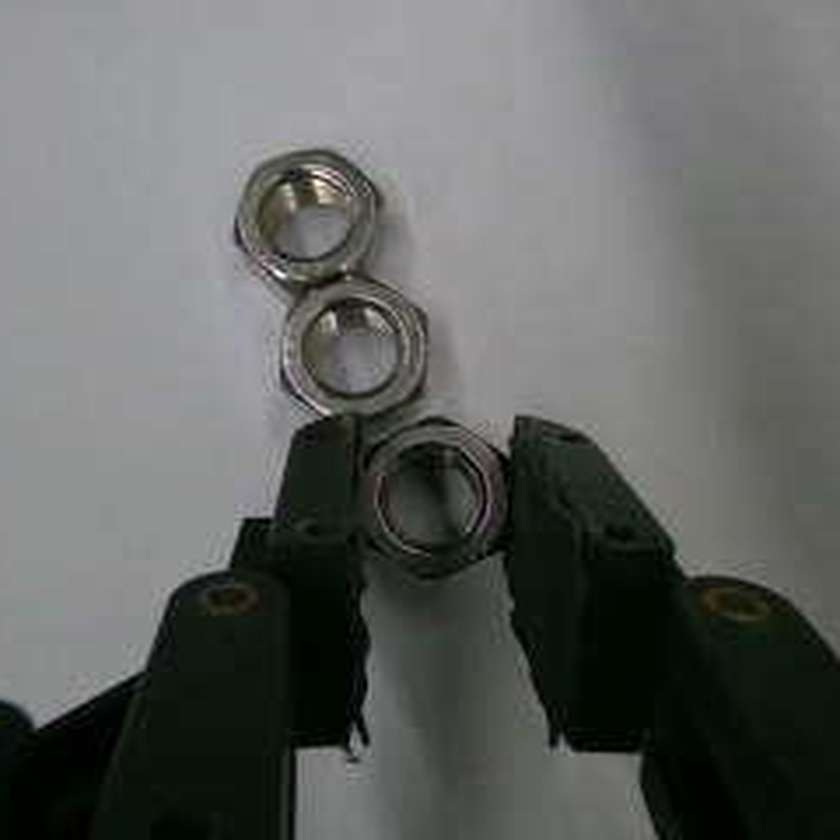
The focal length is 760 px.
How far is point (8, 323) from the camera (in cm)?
12.2
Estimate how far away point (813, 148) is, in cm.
11.9
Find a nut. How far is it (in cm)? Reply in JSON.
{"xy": [306, 180], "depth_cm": 11.8}
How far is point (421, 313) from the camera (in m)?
0.11
